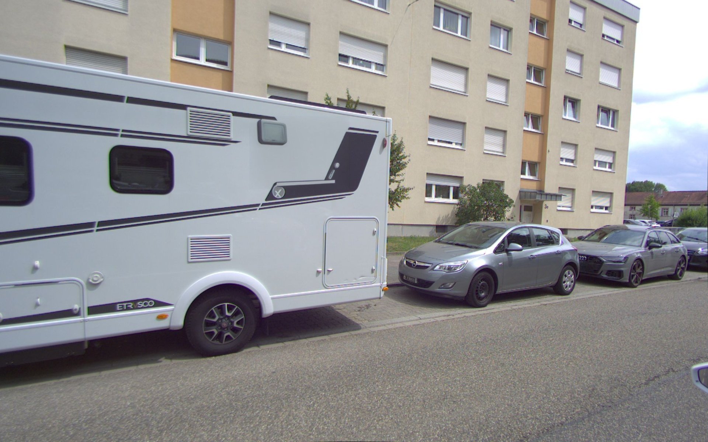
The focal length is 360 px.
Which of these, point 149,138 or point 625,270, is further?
point 625,270

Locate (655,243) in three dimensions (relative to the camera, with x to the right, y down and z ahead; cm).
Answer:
(818, 52, 993)

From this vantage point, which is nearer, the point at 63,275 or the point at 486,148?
the point at 63,275

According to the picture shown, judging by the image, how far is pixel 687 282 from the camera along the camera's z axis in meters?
9.66

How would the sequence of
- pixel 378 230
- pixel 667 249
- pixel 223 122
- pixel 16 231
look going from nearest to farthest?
pixel 16 231, pixel 223 122, pixel 378 230, pixel 667 249

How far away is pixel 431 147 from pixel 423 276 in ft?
42.8

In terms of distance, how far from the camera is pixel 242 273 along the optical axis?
399 centimetres

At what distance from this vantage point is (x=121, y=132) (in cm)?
332

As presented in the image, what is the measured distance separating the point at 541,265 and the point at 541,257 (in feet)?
0.56

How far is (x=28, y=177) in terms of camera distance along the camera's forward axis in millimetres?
3017

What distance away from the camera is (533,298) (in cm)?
715

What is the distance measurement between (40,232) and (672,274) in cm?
1429

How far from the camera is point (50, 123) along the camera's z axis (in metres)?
3.06

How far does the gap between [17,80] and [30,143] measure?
0.48 metres

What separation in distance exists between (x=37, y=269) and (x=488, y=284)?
6.33 meters

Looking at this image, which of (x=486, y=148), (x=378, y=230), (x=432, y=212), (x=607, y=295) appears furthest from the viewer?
(x=486, y=148)

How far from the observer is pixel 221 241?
386 cm

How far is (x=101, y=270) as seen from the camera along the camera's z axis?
335 centimetres

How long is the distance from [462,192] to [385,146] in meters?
15.5

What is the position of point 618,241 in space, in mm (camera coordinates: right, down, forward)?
(6980, 462, 9660)

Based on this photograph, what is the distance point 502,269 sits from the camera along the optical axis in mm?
6763

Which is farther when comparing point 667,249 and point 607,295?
point 667,249

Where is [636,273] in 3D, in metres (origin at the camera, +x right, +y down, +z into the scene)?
(7.21, 1.25, 9.37)
